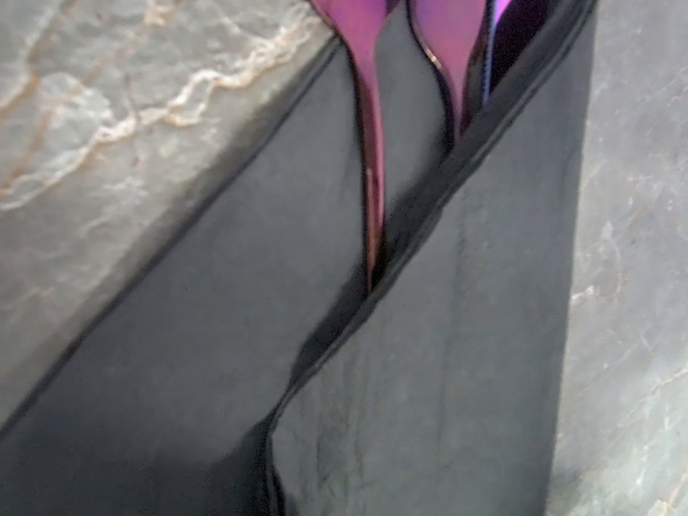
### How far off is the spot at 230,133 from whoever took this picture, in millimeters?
80 mm.

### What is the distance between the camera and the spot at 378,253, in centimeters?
Maybe 10.0 cm.

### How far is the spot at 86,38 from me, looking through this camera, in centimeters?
It's roughly 6.5 cm from the lens.

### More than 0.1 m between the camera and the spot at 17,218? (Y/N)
N.

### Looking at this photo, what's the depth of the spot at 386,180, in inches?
I'd estimate 4.0 in.

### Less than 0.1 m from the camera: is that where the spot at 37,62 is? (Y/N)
Y.

